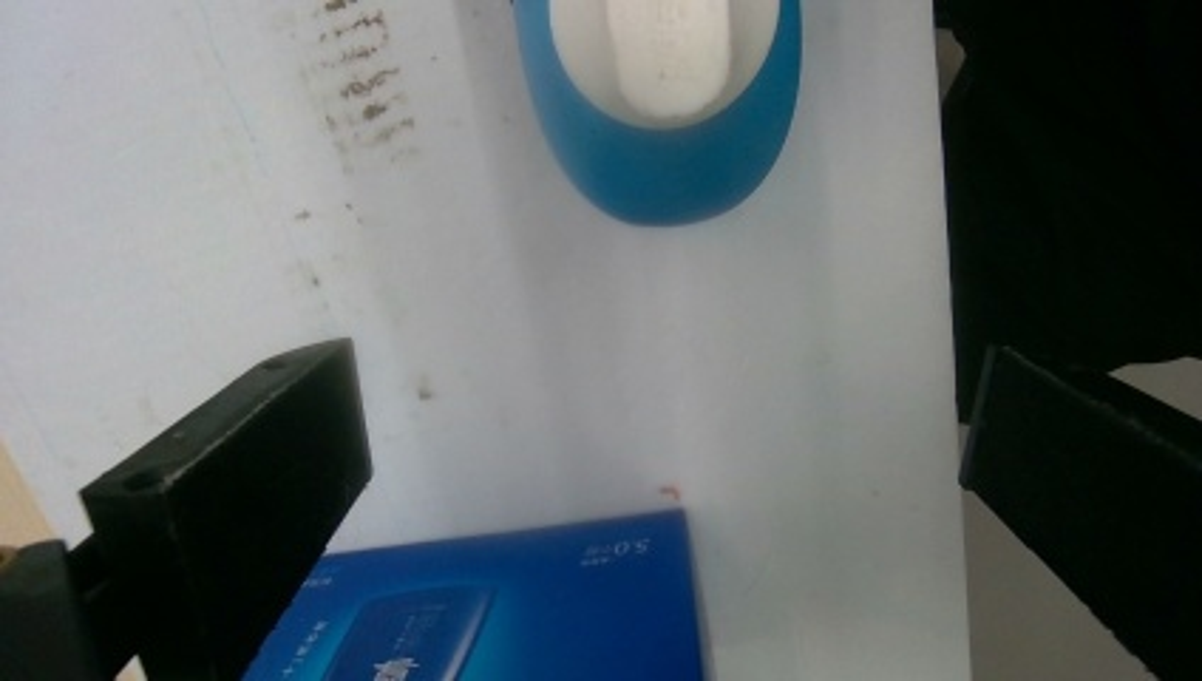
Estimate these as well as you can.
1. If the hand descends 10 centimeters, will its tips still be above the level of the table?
yes
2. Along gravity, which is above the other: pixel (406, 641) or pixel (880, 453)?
pixel (406, 641)
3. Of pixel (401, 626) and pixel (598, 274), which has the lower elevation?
pixel (598, 274)
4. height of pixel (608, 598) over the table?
6 centimeters
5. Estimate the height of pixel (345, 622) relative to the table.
6 centimeters
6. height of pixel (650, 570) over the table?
5 centimeters
